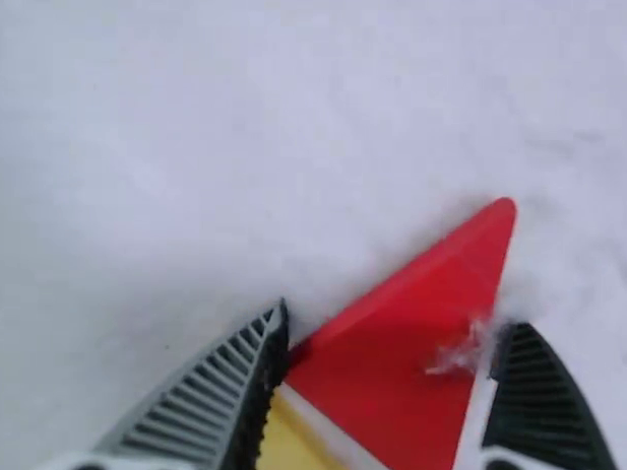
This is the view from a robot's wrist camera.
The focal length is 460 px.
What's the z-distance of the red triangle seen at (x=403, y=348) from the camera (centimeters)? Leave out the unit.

11.2

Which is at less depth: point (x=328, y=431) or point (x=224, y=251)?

point (x=224, y=251)

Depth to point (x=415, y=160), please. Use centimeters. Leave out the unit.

9.9

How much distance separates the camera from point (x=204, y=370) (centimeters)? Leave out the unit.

9.6

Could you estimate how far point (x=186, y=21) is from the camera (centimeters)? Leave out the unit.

8.9

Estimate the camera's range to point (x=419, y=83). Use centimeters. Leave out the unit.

9.3

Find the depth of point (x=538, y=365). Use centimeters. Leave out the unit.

9.8

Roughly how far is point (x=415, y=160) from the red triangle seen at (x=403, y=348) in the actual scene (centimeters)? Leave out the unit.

4.6

